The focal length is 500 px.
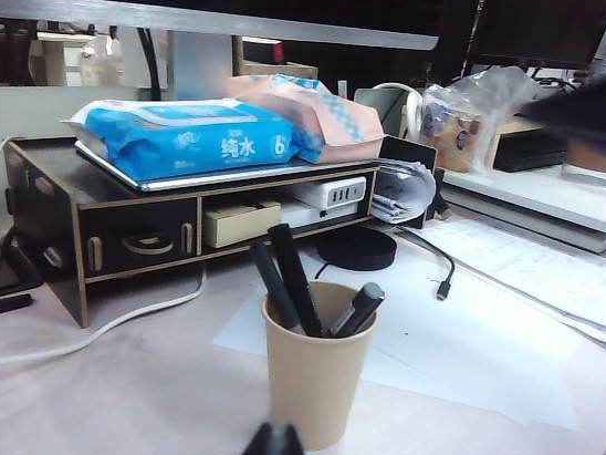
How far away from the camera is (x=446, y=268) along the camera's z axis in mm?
606

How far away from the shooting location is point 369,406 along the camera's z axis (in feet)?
1.202

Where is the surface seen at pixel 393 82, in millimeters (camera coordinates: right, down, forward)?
(179, -287, 995)

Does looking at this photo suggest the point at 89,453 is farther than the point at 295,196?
No

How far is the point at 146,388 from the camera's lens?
1.212ft

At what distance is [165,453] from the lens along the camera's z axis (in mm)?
315

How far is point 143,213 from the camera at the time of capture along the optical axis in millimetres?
432

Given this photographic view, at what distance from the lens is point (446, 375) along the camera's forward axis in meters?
0.408

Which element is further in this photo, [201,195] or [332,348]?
[201,195]

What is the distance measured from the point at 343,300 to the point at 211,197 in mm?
245

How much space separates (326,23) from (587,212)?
447mm

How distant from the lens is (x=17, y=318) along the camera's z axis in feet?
1.446

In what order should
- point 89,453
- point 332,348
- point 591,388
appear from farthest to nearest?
point 591,388 > point 89,453 > point 332,348

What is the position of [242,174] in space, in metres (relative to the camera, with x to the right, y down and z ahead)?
(-0.058, -0.051, 0.490)

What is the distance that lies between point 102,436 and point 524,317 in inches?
15.87

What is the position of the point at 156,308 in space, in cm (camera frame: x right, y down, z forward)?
(-13.3, 7.4, 46.3)

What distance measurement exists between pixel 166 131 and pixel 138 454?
255mm

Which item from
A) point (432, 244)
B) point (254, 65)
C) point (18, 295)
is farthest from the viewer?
point (254, 65)

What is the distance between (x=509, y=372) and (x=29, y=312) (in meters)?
0.417

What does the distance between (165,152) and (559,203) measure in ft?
1.861

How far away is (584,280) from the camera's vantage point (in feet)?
1.971

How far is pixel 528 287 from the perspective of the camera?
571mm

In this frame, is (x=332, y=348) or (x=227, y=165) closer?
(x=332, y=348)
